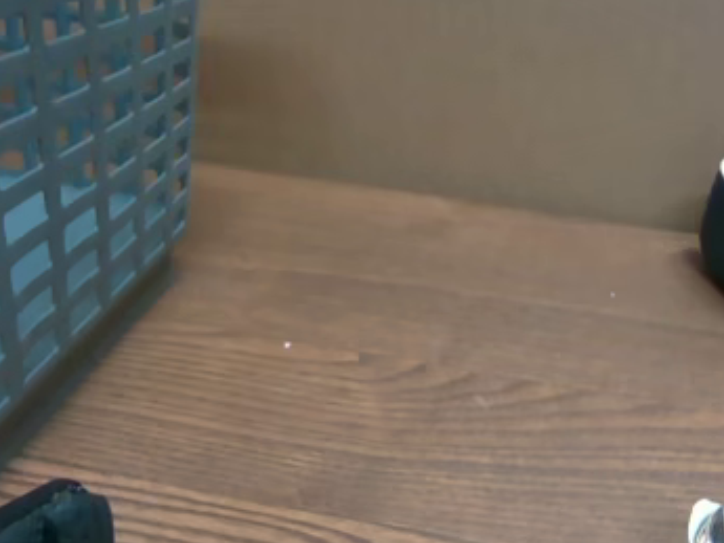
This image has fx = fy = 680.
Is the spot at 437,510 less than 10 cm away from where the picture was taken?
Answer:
no
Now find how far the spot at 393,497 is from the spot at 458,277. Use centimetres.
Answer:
21.3
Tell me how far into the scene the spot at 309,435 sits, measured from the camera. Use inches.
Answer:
13.7
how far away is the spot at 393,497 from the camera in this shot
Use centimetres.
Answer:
31.3
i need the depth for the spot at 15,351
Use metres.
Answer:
0.288
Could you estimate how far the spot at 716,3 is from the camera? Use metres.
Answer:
0.497
